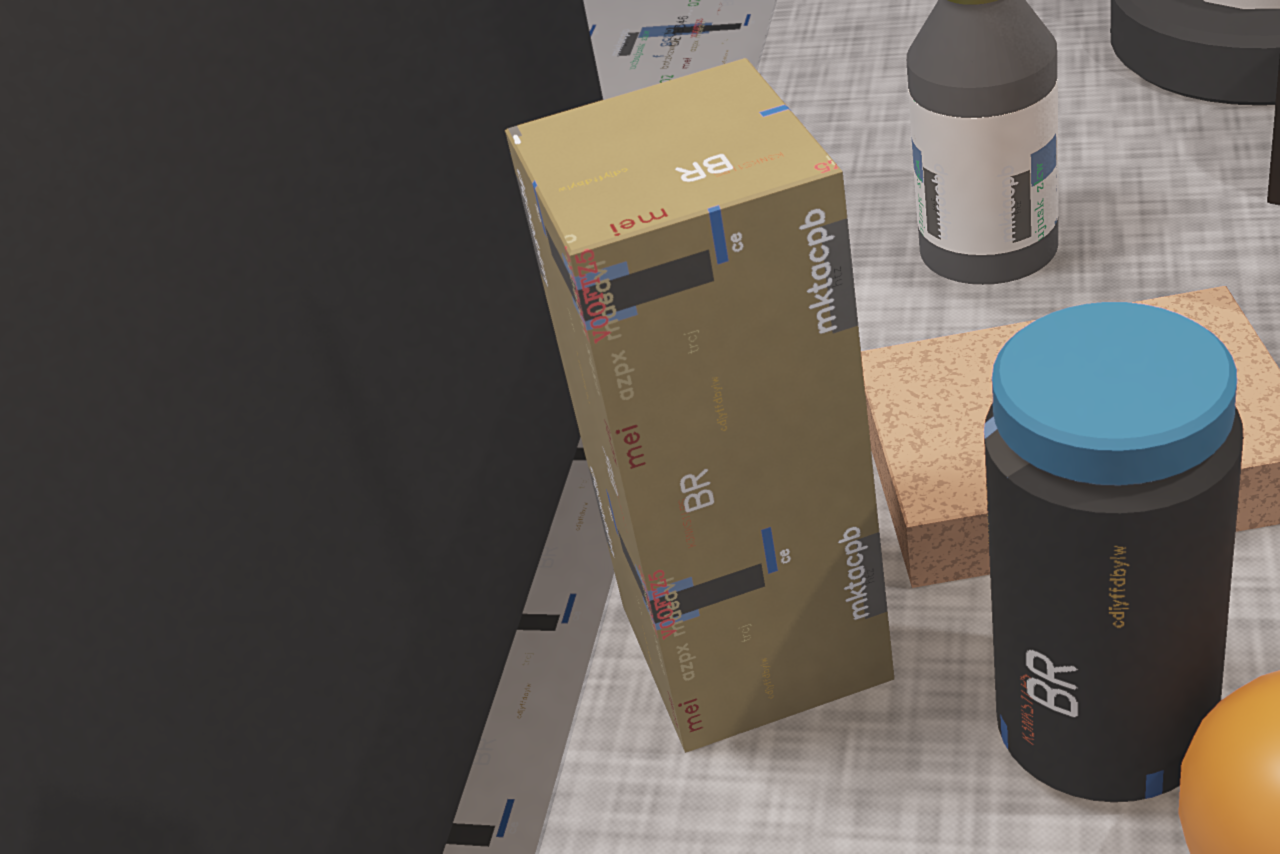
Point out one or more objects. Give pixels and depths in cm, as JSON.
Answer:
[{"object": "box", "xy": [716, 390], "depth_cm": 43.4}]

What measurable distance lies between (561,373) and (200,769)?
733mm

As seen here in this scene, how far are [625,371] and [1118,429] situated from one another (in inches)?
4.84

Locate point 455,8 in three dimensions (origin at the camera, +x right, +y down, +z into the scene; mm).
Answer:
(-149, -338, 1320)

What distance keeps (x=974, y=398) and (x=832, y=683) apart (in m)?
0.12

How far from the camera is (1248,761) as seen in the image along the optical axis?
0.41 metres

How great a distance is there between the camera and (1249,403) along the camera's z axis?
1.813ft

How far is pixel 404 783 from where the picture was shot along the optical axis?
3.973 feet

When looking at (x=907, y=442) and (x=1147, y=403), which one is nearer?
(x=1147, y=403)

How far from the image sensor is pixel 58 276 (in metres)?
0.80

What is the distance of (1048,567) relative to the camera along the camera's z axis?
0.42 metres

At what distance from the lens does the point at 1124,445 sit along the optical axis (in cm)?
38.8

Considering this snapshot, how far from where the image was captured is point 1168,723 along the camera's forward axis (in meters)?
0.45

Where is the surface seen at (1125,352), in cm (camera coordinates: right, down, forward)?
(12.2, -1.9, 41.3)

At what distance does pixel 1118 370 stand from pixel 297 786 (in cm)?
75.9

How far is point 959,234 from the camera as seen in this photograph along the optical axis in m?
0.67

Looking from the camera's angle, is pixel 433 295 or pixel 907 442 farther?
pixel 433 295

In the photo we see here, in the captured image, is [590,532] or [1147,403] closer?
[1147,403]
